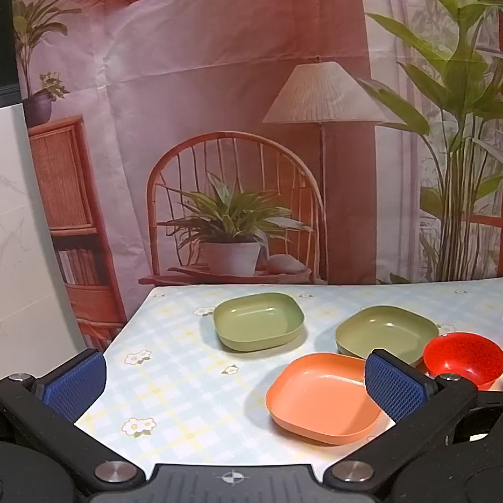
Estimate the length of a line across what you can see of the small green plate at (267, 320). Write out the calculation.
Real size: about 15.2 cm
Edge pixels: (216, 330), (303, 313)
Size in pixels = sqrt((303 - 216)^2 + (330 - 313)^2) = 89 px
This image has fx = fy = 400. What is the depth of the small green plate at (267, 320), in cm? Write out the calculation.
Distance from the camera = focal length * real size / size in pixels = 400 * 15.2 / 89 = 68.3 cm
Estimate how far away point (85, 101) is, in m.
0.878
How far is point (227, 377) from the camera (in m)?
0.579
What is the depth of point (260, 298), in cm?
73.9
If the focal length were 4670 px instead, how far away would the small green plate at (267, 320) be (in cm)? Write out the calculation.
Distance from the camera = focal length * real size / size in pixels = 4670 * 15.2 / 89 = 797.6 cm
